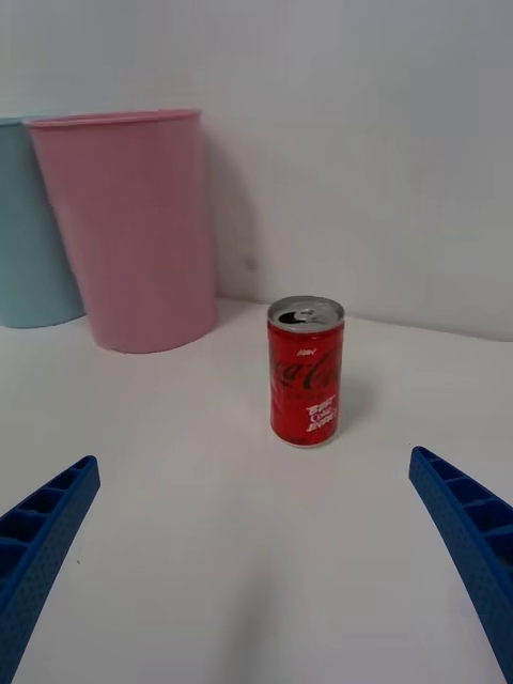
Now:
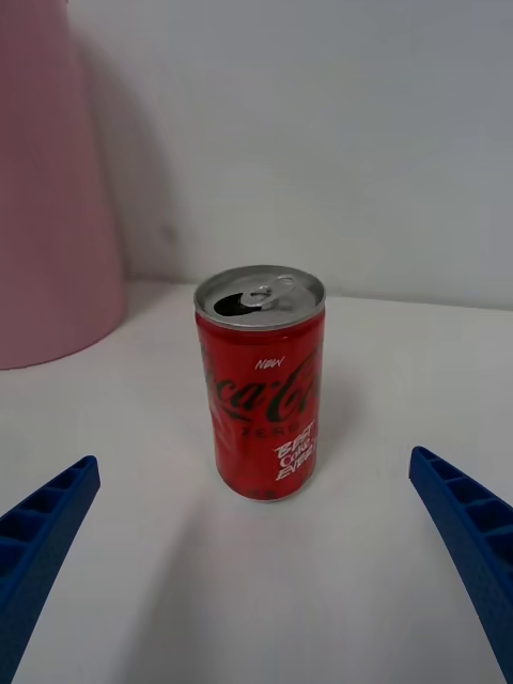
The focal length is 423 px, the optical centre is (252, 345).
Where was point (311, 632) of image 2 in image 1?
[317, 514]
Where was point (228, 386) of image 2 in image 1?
[281, 364]
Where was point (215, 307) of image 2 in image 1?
[279, 318]
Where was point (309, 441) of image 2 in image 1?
[331, 409]
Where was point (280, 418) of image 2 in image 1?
[311, 387]
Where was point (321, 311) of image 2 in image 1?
[340, 324]
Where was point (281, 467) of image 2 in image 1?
[311, 422]
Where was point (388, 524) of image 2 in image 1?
[378, 468]
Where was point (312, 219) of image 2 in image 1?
[359, 262]
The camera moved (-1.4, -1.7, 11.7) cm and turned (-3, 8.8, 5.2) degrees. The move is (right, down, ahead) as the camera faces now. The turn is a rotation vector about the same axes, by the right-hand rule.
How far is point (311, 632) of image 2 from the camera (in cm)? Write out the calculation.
Match in image 1: (317, 514)
Lens distortion: too large to triangulate
Estimated depth ≈ 15.6 cm
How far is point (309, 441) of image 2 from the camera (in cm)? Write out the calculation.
Match in image 1: (331, 409)
Lens distortion: small
With the camera's turn undone = (331, 409) rotated by (3, -8.8, -5.2) degrees = (269, 381)
Shift in y = 381 - 441 = -60 px
Pixels from centre = 381 - 345 = 36 px
Depth = (focal length × move down - pixels from centre × move ahead) / shift = (423 × (-1.7) - 36 × 11.7) / (-60) = (-719.1 - 421.2) / (-60) = -1140.3 / (-60) = 19.0 cm
